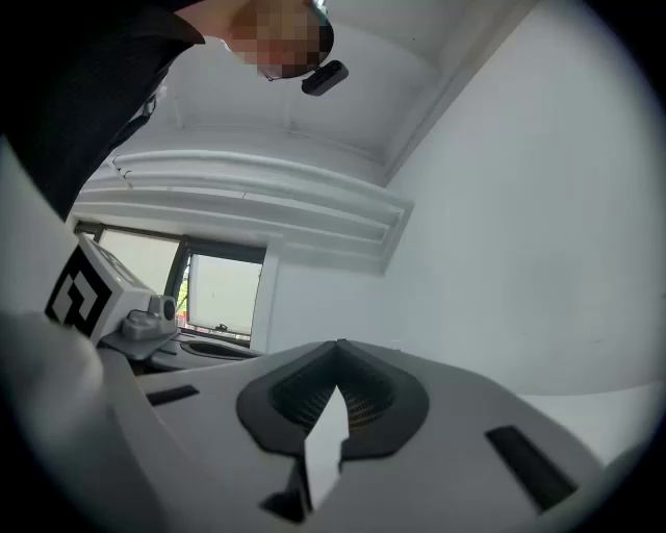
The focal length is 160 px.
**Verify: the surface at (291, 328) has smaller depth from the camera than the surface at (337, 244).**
Yes.

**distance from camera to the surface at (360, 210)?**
From the viewpoint of this photo, the surface at (360, 210) is 4.2 ft away.

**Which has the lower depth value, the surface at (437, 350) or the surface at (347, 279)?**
For the surface at (437, 350) versus the surface at (347, 279), closer to the camera is the surface at (437, 350).

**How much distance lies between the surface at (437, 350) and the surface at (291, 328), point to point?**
The 3D distance between the surface at (437, 350) and the surface at (291, 328) comes to 3.2 ft.

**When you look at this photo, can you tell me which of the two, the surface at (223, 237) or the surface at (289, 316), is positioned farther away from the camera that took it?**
Out of the surface at (223, 237) and the surface at (289, 316), the one further from the camera is the surface at (223, 237).

